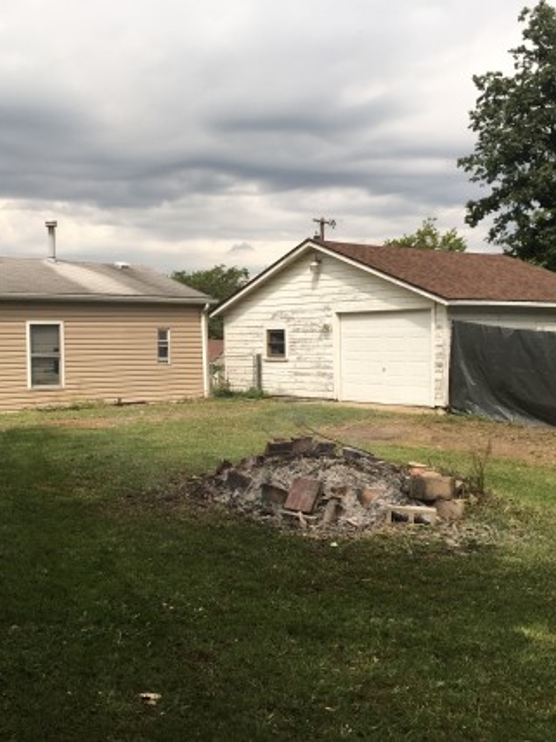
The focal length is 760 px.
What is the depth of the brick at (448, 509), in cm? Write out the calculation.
Opposite edges: (434, 507), (465, 507)
Real size ≈ 28.8 cm
Size in the image = 465 − 434 = 31 px
Depth = focal length × real size ÷ size in the image = 760 × 28.8 ÷ 31 = 706.1 cm
